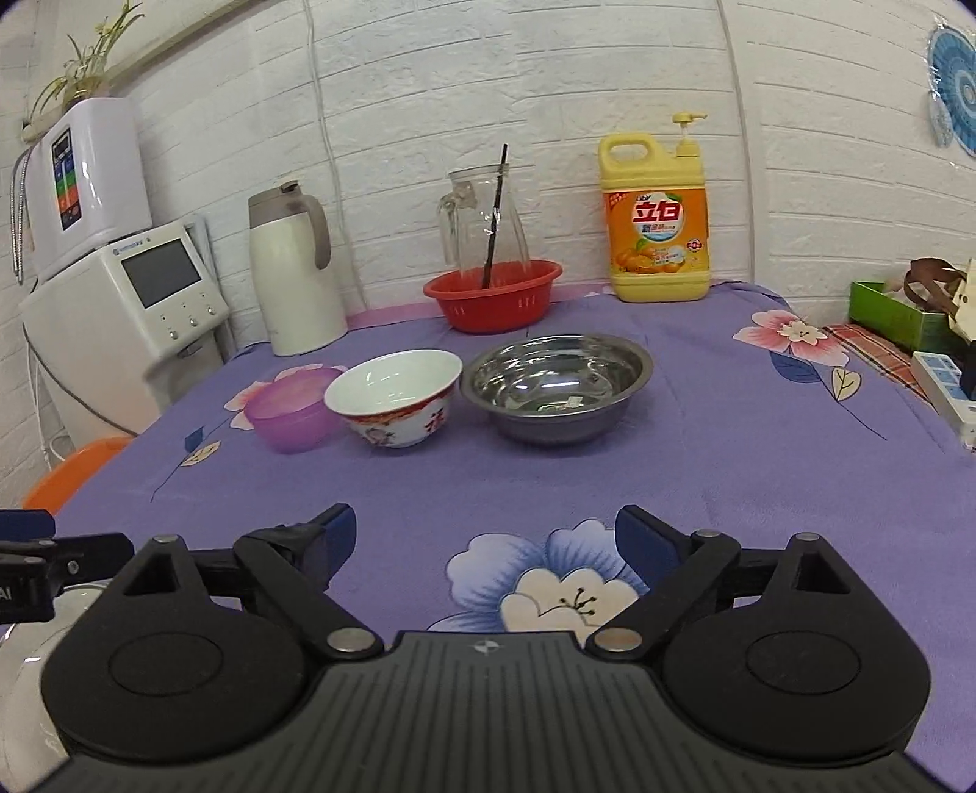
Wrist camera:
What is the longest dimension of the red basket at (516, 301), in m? 0.142 meters
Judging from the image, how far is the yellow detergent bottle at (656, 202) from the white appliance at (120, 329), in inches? 32.4 inches
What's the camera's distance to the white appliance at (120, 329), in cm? 54.7 centimeters
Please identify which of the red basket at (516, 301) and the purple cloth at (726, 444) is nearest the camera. the purple cloth
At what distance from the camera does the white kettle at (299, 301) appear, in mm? 621 millimeters
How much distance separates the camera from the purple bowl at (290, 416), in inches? 13.7 inches
